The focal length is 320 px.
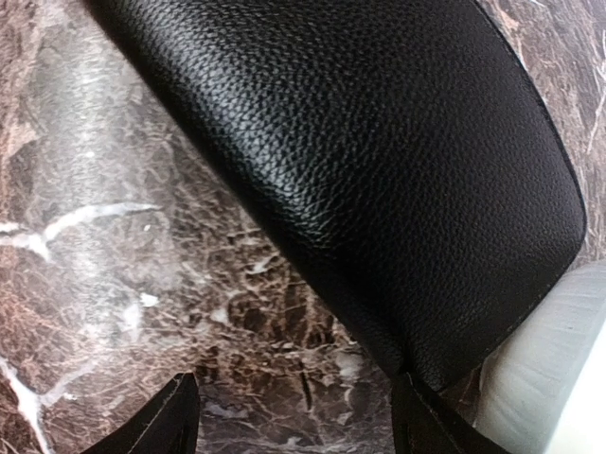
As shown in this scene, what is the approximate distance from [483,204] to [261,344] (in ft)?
0.279

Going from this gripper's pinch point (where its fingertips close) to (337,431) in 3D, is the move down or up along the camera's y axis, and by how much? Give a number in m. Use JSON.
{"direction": "down", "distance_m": 0.031}

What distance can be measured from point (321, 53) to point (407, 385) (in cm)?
9.4

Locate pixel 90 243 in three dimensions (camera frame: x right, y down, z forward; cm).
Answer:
(-6.8, 0.5, 9.4)

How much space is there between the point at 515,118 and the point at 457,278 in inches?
2.13

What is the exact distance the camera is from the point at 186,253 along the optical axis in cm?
10.1

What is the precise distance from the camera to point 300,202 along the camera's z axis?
0.251 feet

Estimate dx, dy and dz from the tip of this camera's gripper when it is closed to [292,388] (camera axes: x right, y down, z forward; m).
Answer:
(-0.001, 0.007, 0.016)

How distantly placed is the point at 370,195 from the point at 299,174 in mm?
19

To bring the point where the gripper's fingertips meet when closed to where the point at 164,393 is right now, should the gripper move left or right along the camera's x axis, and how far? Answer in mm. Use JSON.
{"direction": "left", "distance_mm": 37}

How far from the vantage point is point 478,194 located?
0.084 metres

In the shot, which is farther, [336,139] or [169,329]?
[169,329]

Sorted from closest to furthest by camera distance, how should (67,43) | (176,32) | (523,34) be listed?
(176,32)
(67,43)
(523,34)

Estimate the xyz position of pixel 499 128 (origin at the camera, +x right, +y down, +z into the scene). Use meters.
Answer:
(0.062, -0.030, 0.082)

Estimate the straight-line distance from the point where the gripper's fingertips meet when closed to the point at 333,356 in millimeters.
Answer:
24

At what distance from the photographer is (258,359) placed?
0.106 m

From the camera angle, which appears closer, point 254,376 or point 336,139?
point 336,139

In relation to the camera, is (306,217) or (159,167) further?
(159,167)

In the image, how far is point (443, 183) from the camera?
8.2 cm

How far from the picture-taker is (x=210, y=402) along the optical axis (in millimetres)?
103

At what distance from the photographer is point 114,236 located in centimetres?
9.6

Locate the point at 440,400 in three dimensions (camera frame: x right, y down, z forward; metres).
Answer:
(0.039, 0.046, 0.072)

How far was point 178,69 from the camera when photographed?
0.225ft

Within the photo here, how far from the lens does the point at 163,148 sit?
9.9cm

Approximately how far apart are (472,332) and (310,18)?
0.105 meters

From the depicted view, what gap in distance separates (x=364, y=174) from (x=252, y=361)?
0.241ft

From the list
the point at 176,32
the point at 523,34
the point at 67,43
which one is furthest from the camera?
the point at 523,34
